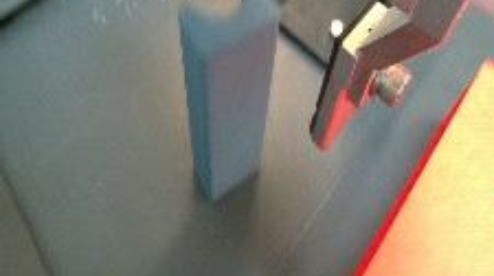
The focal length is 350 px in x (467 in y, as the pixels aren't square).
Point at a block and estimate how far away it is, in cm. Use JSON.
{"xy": [227, 62], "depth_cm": 14.1}
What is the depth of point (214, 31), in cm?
13.8
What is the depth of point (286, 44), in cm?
27.2
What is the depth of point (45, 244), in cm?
20.1
